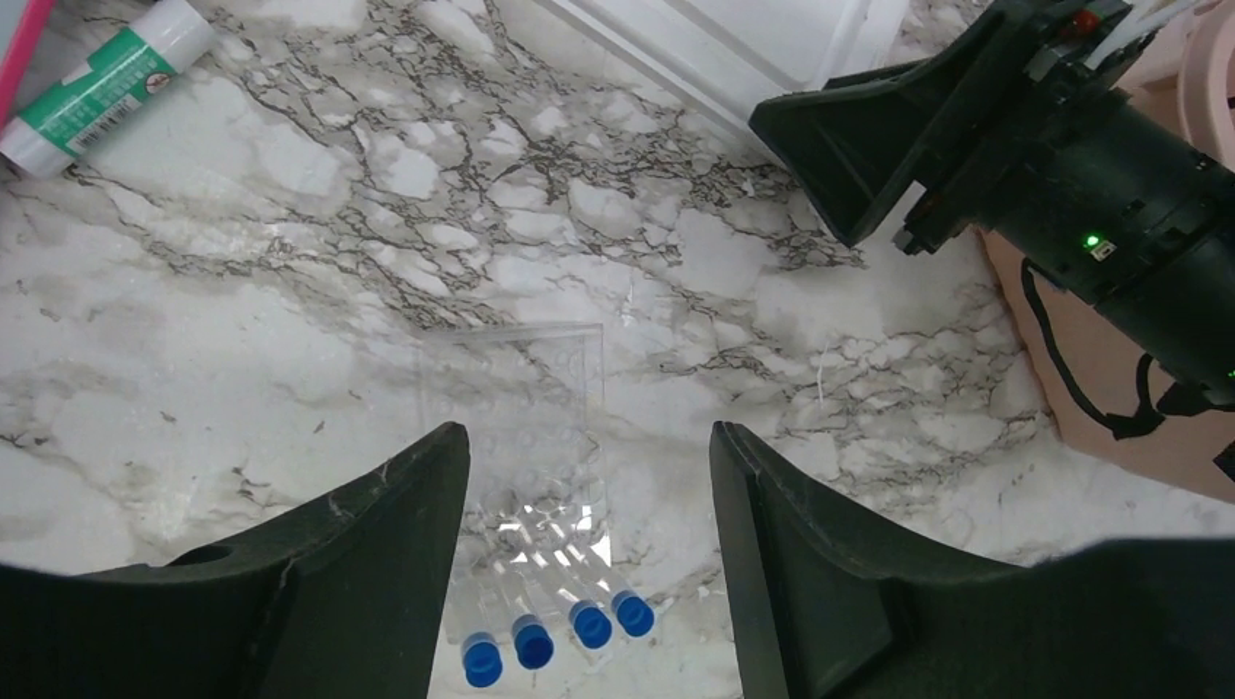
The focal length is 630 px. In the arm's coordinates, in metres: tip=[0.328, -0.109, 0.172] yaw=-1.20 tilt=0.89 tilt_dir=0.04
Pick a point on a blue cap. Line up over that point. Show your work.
Blue cap: pixel (593, 626)
Where the gripper would land: (479, 382)
Error right in the image ≈ 0.028 m
Error up in the image ≈ -0.086 m
Image right, in the arm's axes = (cos(yaw), sin(yaw)) = (cos(-1.20), sin(-1.20)) = (0.362, -0.932)
Image up, in the arm's axes = (-sin(yaw), cos(yaw)) = (0.932, 0.362)
Move = error right × image right + error up × image up = 0.028 × (0.362, -0.932) + (-0.086) × (0.932, 0.362) = (-0.070, -0.057) m
Goal = tip + move = (0.328, -0.109) + (-0.070, -0.057) = (0.258, -0.166) m
Length of the move = √((-0.070)² + (-0.057)²) = 0.090 m
Lined up before the move (within 0.02 m)? 0.090 ≥ 0.02, so no
